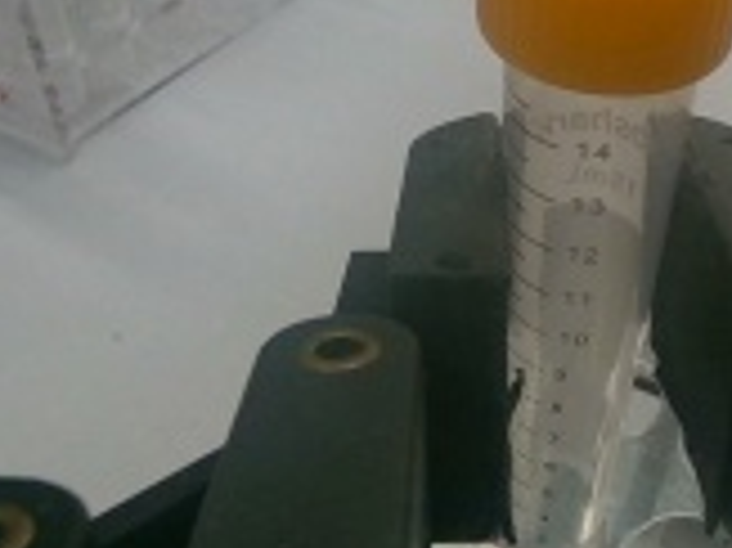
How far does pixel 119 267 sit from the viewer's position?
29.1cm

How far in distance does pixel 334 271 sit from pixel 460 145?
19.9cm

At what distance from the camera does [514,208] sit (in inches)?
3.13

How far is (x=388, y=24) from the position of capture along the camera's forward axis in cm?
38.5

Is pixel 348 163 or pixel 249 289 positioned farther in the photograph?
pixel 348 163

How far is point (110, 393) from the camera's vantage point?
25.8cm

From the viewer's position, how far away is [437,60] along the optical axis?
36.3cm

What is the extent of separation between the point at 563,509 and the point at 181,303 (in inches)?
7.14

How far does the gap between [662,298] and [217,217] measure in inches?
8.87

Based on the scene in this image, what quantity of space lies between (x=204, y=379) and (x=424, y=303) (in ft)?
0.634

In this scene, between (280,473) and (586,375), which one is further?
(586,375)

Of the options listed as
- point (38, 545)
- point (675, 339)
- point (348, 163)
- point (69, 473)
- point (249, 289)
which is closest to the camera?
point (38, 545)

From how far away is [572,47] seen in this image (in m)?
0.061

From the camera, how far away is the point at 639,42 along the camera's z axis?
0.060 m

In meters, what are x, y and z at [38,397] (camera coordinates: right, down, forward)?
(-0.080, 0.030, 0.258)

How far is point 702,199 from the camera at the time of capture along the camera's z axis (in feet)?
0.257

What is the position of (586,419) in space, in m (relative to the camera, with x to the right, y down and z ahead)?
(0.023, 0.015, 0.099)

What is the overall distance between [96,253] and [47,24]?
7.0cm

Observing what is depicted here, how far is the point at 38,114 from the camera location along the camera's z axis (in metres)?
0.318

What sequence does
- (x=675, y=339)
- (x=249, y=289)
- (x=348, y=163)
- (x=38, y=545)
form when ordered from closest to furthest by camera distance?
1. (x=38, y=545)
2. (x=675, y=339)
3. (x=249, y=289)
4. (x=348, y=163)

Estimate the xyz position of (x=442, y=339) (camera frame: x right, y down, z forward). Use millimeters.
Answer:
(6, 5, 73)

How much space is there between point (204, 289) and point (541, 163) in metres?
0.217

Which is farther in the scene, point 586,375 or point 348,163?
point 348,163
